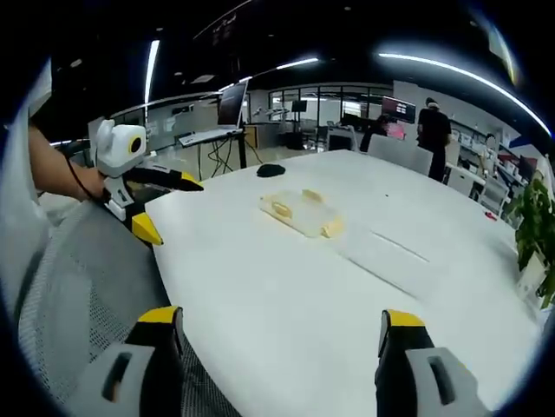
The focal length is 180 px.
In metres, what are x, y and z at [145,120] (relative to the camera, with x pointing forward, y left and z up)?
(3.928, 4.196, 3.193)

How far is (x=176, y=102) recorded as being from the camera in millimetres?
4162

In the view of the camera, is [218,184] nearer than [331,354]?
No

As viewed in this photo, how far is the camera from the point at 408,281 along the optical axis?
228mm

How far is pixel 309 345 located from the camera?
16.7cm

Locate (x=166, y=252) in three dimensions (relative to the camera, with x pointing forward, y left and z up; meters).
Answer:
(0.293, 0.209, -0.057)

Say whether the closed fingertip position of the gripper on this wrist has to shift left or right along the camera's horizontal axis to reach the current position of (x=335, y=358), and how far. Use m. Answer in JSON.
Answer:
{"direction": "right", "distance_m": 0.049}

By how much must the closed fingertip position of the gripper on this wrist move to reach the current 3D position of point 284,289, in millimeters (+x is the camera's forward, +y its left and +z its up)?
(108, 3, -36)

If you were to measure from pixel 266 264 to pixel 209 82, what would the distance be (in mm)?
6458

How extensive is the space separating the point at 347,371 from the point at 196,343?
17.0 centimetres

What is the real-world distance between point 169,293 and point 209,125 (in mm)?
5997

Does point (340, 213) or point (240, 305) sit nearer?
point (240, 305)

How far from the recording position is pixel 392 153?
93.3 centimetres

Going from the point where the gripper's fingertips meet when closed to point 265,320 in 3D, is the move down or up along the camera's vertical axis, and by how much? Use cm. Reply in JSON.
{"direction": "down", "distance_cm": 6.2}

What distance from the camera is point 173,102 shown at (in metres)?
4.123

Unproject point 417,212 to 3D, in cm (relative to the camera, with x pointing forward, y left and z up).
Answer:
(41.4, -39.9, 2.7)

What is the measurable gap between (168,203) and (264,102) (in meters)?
6.003

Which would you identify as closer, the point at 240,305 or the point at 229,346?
the point at 229,346

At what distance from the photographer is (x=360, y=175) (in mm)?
649

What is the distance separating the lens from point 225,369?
0.457 ft

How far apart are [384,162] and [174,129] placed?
5.805 metres

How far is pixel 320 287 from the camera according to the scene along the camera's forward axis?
237mm

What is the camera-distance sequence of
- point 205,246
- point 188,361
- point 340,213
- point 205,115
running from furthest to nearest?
point 205,115, point 340,213, point 205,246, point 188,361

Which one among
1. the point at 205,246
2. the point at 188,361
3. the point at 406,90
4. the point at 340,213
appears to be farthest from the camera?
the point at 406,90

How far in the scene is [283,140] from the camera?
4.996 meters

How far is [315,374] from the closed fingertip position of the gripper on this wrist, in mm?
105

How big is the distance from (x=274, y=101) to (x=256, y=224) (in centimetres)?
611.2
